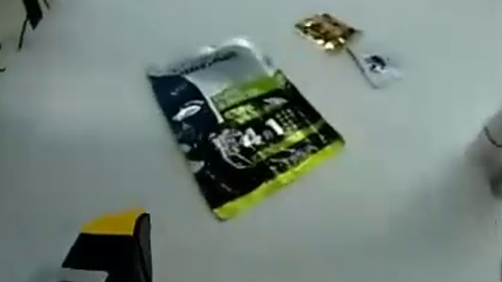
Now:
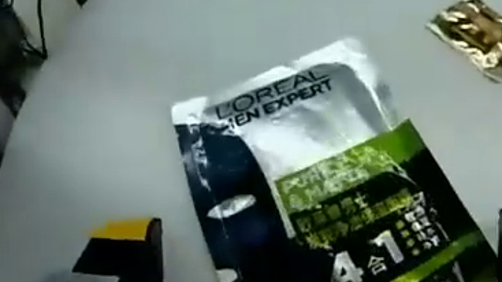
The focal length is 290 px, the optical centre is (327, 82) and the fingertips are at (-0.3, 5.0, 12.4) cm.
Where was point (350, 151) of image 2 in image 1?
[249, 83]
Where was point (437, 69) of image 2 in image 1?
[296, 50]
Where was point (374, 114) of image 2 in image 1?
[261, 68]
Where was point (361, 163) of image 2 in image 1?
[255, 88]
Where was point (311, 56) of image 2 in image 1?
[223, 42]
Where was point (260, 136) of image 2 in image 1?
[199, 78]
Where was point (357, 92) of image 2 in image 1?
[252, 59]
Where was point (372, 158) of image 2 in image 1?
[261, 86]
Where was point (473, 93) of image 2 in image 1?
[318, 60]
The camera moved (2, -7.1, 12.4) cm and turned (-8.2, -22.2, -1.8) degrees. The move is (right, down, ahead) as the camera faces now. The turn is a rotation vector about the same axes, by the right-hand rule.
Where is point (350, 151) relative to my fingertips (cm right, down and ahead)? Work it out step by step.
In image 1: (249, 83)
Lens distortion: small
Corrected for the turn = (249, 83) rotated by (8.2, 22.2, 1.8) degrees = (364, 41)
Shift in y = 41 - 151 = -110 px
Pixels from centre = 41 - 82 = -41 px
Depth = (focal length × move down - pixels from centre × move ahead) / shift = (290 × (-7.1) - (-41) × 12.4) / (-110) = (-2059 - (-508.4)) / (-110) = -1550.6 / (-110) = 14.1 cm
Right of the camera = (x - centre x) × depth / focal length = (350 - 327) × 14.1 / 290 = 1.1 cm
Down from the camera = (y - centre y) × depth / focal length = (151 - 82) × 14.1 / 290 = 3.4 cm
From the fingertips = (right, down, depth) - fingertips = (1.1, 3.4, 14.1) - (-0.3, 5.0, 12.4) = (1.4, -1.6, 1.7) cm
Would the fingertips close on that exact spot? no
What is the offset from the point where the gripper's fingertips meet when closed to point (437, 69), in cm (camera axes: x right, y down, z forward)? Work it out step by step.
In image 1: (296, 50)
Lens distortion: small
Corrected for the turn = (296, 50) rotated by (8.2, 22.2, 1.8) degrees = (413, 5)
Shift in y = 5 - 69 = -64 px
Pixels from centre = 5 - 82 = -77 px
Depth = (focal length × move down - pixels from centre × move ahead) / shift = (290 × (-7.1) - (-77) × 12.4) / (-64) = (-2059 - (-954.8)) / (-64) = -1104.2 / (-64) = 17.3 cm
Right of the camera ≈ 6.8 cm
Down from the camera ≈ -0.8 cm
From the fingertips = (right, down, depth) - fingertips = (6.8, -0.8, 17.3) - (-0.3, 5.0, 12.4) = (7.1, -5.8, 4.9) cm
Would the fingertips close on that exact spot? no
